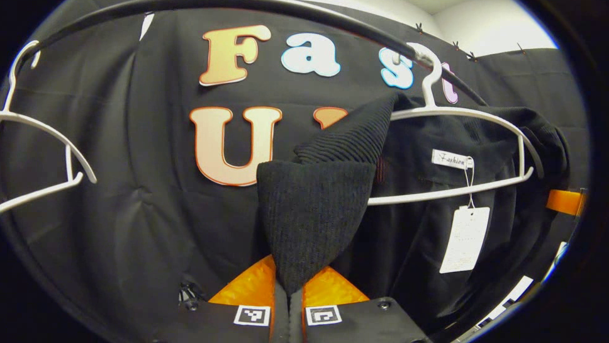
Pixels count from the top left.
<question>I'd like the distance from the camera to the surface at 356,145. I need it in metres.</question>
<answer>0.141 m.</answer>
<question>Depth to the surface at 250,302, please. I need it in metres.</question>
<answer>0.074 m.</answer>
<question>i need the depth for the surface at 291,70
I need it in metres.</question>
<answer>0.694 m.</answer>
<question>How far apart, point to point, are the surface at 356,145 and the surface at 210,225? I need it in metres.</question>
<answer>0.770 m.</answer>
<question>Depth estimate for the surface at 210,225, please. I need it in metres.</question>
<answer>0.728 m.</answer>
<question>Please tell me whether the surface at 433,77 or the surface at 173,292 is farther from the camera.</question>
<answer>The surface at 173,292.</answer>
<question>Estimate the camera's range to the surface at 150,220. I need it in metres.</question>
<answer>0.605 m.</answer>
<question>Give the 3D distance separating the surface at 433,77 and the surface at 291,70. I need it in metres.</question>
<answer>0.643 m.</answer>
